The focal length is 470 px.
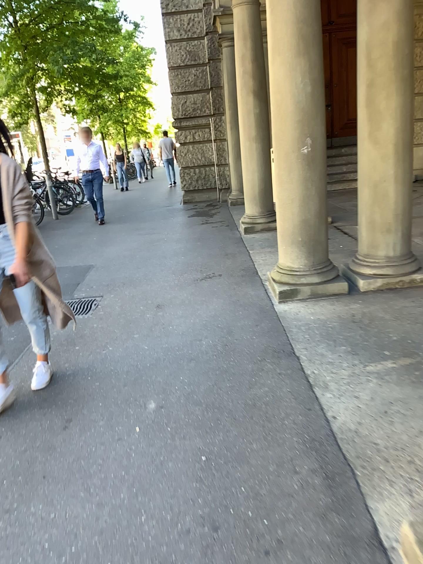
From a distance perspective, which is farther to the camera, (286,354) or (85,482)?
(286,354)

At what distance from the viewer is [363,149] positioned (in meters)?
3.76

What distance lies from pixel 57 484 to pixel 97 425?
17.0 inches

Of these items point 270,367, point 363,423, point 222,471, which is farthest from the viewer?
point 270,367

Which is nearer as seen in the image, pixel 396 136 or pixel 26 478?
pixel 26 478

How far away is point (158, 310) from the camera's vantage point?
4.05 m

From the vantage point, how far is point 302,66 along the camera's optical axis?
3.42 meters

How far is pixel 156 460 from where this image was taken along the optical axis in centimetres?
210

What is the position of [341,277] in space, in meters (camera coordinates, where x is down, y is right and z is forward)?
(-0.02, 1.05, 3.85)

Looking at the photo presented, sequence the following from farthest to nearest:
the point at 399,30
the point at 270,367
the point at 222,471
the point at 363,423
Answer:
the point at 399,30 → the point at 270,367 → the point at 363,423 → the point at 222,471

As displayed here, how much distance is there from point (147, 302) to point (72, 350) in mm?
1015

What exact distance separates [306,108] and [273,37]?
548mm

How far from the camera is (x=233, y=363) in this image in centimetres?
292

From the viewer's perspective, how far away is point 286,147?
11.8 ft

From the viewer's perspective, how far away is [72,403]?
2.67m

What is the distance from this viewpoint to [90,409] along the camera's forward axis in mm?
2578

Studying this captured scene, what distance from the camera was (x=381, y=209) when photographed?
148 inches

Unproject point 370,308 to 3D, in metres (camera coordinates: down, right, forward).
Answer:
(0.21, 1.16, 3.46)

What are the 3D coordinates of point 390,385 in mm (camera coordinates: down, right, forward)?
(548, 924, 2455)

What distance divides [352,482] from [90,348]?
2.19 meters

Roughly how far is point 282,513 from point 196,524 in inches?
12.4

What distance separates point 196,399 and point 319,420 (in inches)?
26.9

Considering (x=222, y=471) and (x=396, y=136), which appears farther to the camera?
(x=396, y=136)
